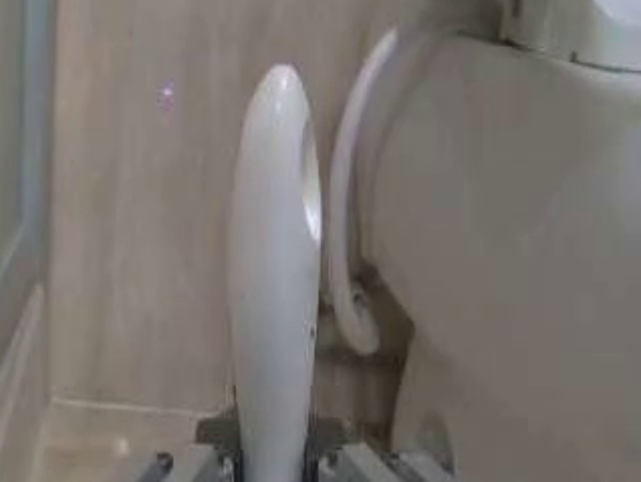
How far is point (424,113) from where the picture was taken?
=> It's 22.1 inches away.
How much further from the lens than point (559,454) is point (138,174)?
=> It's 9.3 inches farther away.
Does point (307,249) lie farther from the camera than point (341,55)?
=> no
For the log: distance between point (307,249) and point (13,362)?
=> That's roughly 24.0 inches.
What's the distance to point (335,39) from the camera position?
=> Approximately 29.4 inches.
